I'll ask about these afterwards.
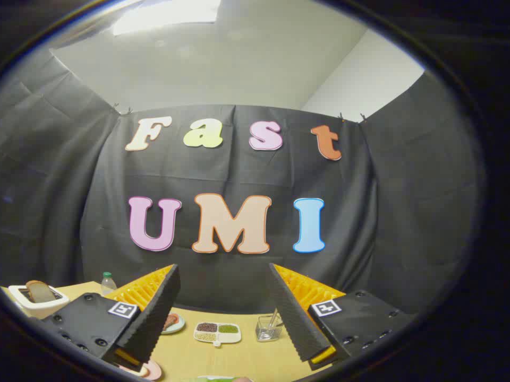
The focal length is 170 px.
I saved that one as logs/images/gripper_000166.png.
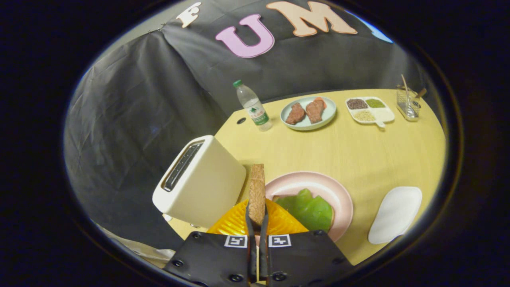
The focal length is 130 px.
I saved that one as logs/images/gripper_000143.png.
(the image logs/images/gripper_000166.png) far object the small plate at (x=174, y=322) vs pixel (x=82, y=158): pixel (x=82, y=158)
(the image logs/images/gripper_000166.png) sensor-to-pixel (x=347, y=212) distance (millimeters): 738
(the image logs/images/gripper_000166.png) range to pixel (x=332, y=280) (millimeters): 661
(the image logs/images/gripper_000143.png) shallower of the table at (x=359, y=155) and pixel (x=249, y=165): table at (x=359, y=155)
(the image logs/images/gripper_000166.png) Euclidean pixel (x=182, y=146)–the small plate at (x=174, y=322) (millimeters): 898
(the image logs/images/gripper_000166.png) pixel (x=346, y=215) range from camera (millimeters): 732
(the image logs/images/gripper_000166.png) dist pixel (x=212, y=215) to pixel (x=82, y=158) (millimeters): 868
